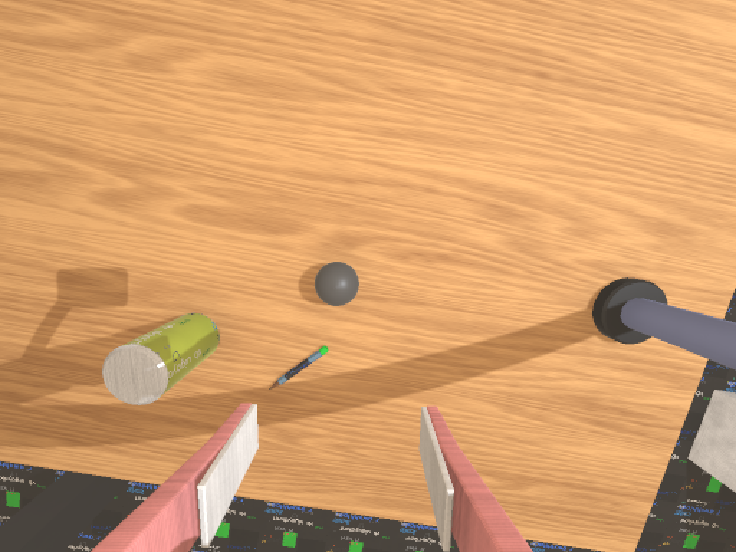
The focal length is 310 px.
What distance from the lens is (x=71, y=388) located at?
0.439 meters

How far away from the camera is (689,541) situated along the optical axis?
1.523 meters

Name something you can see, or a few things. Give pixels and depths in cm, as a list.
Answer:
- pencil (301, 367): 42.8 cm
- ball (337, 283): 36.2 cm
- can (160, 358): 30.9 cm

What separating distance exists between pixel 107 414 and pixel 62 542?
4.055 feet

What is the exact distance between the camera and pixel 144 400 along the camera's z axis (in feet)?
1.025

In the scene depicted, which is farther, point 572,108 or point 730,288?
point 730,288

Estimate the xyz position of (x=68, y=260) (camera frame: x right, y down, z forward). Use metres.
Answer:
(-0.401, -0.020, 0.410)

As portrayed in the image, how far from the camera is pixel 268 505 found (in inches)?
57.55

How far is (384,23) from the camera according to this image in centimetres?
36.9

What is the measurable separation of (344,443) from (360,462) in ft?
0.129

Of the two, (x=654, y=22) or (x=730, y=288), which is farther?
(x=730, y=288)

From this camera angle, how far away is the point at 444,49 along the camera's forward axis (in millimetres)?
375

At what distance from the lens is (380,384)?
0.444 metres

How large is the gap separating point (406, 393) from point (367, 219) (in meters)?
0.256

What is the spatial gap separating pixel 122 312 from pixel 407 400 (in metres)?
0.418

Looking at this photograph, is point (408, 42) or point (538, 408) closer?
point (408, 42)

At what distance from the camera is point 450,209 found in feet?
1.330

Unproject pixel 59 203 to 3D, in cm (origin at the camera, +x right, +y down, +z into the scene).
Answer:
(-40.1, -9.4, 39.8)
